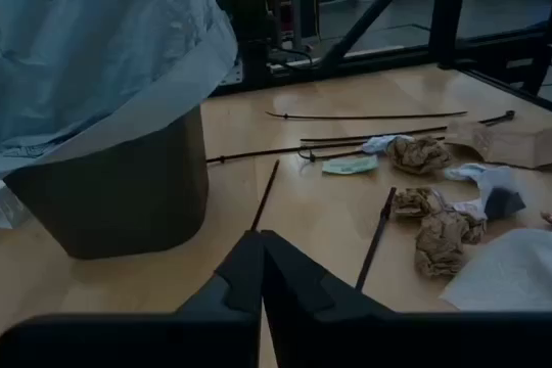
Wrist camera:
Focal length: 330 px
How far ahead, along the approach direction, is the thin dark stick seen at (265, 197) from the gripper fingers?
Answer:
23.4 centimetres
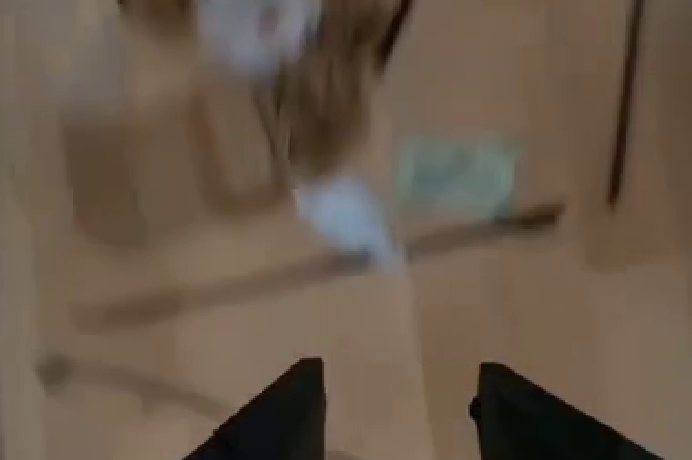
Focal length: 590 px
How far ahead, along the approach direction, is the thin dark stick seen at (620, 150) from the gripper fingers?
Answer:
19.3 centimetres
